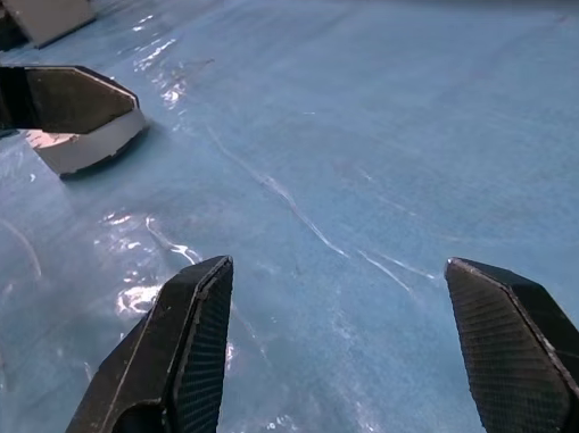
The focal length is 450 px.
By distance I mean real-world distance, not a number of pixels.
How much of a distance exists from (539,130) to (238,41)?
321mm

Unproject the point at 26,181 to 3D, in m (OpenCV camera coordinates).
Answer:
(-0.220, -0.029, 0.374)

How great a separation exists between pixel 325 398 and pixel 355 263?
63 millimetres

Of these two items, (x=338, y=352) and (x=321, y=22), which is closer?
(x=338, y=352)

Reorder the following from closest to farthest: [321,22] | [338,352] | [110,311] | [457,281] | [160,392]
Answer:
[160,392] → [457,281] → [338,352] → [110,311] → [321,22]

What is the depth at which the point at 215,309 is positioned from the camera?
83 mm

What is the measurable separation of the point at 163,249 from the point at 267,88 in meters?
0.17

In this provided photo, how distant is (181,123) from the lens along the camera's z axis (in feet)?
1.18

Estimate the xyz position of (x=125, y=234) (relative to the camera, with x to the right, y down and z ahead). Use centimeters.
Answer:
(-9.8, 1.1, 27.0)

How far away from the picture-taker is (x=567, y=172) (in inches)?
7.85

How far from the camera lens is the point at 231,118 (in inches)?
13.35

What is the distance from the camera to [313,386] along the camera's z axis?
161mm

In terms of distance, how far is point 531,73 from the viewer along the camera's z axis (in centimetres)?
26.2

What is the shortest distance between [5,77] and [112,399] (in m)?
0.18

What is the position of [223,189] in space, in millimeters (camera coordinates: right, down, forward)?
(-40, -16, 273)

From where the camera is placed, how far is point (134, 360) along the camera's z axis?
65 millimetres

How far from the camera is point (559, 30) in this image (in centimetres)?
28.7

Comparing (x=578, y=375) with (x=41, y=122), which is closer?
(x=578, y=375)

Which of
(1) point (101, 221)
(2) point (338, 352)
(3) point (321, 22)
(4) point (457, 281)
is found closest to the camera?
(4) point (457, 281)

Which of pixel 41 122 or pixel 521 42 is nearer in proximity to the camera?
pixel 41 122

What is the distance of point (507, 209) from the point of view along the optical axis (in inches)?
7.64

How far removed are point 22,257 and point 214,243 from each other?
144mm

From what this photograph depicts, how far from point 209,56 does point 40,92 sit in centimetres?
29.2
